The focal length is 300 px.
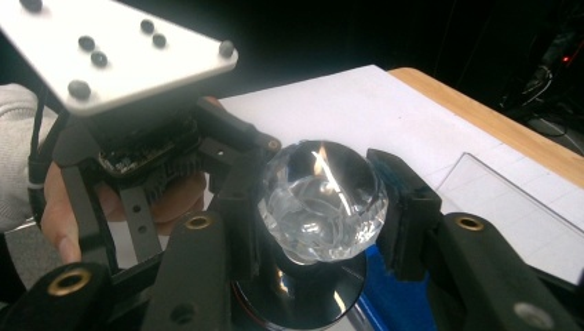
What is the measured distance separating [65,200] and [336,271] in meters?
0.134

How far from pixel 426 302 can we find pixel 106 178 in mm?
228

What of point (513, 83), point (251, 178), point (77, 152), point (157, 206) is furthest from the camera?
point (513, 83)

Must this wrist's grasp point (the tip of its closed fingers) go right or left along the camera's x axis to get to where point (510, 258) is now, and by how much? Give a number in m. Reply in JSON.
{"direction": "right", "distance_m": 0.034}

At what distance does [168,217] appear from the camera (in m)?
0.173

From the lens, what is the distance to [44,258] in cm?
97.7

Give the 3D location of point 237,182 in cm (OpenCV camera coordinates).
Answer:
(-1.5, 0.5, 8.3)

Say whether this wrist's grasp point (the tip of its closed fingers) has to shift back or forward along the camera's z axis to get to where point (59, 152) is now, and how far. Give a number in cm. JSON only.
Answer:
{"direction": "forward", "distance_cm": 2.2}

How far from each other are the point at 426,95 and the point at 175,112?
49.2 centimetres

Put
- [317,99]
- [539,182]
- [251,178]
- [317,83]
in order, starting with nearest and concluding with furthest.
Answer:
[251,178] < [539,182] < [317,99] < [317,83]

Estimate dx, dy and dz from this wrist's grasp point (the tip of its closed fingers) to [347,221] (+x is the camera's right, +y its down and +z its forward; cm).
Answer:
(0.6, 0.8, -3.3)

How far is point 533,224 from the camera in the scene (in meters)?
0.204

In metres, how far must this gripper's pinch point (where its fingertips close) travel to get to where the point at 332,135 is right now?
0.303

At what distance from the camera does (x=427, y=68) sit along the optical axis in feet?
4.748

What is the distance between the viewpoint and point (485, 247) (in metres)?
0.061

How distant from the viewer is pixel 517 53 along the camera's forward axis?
4.236ft

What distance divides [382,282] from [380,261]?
0.060ft

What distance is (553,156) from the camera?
16.03 inches

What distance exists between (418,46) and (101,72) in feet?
5.219

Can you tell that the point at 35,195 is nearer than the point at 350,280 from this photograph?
No

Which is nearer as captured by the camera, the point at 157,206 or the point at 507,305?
the point at 507,305

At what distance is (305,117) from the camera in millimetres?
440

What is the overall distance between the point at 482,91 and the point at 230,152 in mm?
1588

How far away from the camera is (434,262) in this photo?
0.072m

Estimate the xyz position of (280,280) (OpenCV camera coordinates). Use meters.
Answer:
(-0.004, 0.038, 0.098)

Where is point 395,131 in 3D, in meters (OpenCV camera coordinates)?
(0.146, -0.047, 0.418)

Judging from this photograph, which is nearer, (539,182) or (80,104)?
(80,104)
